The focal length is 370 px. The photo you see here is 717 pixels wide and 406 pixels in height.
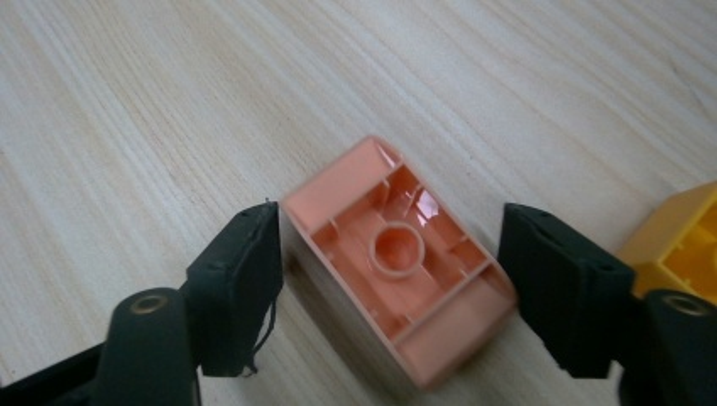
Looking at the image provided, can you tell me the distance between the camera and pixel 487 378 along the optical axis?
9.9 centimetres

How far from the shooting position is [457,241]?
3.89 inches

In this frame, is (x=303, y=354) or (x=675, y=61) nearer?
(x=303, y=354)

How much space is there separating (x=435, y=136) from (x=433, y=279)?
47 millimetres

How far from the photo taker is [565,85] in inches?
4.85

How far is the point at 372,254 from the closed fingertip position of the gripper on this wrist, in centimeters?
1.6

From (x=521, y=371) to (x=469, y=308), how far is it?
1.00 inches

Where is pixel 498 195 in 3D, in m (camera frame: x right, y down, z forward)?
(0.043, -0.002, 0.113)

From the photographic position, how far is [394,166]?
0.101 m

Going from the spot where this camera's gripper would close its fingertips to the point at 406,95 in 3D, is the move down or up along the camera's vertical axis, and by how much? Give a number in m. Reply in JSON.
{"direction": "up", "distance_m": 0.042}

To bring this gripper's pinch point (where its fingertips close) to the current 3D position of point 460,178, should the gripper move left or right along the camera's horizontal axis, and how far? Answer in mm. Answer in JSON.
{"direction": "right", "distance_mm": 23}

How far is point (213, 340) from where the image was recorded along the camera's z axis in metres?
0.065

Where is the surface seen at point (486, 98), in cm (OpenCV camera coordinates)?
(4.3, -3.5, 12.2)

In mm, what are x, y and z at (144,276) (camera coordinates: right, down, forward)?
(-63, 22, 108)

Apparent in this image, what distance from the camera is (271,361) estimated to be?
10.1 cm

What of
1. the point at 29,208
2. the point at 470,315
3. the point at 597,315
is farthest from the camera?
the point at 29,208

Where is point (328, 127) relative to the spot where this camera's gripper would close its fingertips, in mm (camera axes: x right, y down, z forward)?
(-18, -31, 8)

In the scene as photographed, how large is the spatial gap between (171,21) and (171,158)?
0.179 feet

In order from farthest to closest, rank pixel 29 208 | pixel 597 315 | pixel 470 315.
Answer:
pixel 29 208 > pixel 470 315 > pixel 597 315

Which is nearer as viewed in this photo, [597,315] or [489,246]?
[597,315]

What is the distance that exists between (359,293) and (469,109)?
0.230 ft

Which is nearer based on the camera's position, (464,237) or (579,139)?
(464,237)

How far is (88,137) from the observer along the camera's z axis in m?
0.121

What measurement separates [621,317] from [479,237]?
49mm

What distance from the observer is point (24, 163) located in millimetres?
119

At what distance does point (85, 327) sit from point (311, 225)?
0.240 feet

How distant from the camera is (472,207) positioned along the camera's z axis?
112 mm
